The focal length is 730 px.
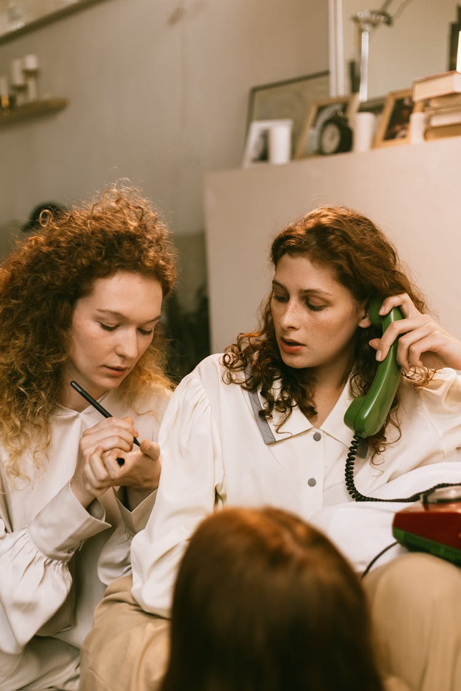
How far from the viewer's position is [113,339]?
1493 millimetres

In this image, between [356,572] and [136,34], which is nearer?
[356,572]

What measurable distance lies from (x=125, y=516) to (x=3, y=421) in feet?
1.10

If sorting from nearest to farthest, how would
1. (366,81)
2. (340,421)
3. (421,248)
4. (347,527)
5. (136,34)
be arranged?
(347,527) → (340,421) → (421,248) → (366,81) → (136,34)

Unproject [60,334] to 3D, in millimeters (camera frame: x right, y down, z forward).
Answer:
(-362, -24, 1548)

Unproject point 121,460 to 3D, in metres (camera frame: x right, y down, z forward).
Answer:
(-0.21, 0.23, 1.42)

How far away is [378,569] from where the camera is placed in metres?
1.04

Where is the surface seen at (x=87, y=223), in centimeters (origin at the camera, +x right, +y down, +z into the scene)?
(-31, -26, 155)

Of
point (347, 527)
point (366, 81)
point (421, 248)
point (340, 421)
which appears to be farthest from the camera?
point (366, 81)

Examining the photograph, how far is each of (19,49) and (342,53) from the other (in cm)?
228

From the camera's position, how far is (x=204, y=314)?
3.35 metres

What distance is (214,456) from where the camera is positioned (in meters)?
1.40

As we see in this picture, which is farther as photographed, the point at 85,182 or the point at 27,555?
the point at 85,182

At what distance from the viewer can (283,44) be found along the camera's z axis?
115 inches

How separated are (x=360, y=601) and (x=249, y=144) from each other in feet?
7.68

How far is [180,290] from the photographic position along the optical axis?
346 cm

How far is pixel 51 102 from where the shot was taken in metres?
3.83

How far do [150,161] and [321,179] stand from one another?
1.43 metres

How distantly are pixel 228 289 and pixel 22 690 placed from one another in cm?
158

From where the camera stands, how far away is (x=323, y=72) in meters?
2.75

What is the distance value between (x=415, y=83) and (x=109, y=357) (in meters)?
1.25

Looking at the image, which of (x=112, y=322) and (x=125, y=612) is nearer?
(x=125, y=612)

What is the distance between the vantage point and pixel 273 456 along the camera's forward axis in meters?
1.42
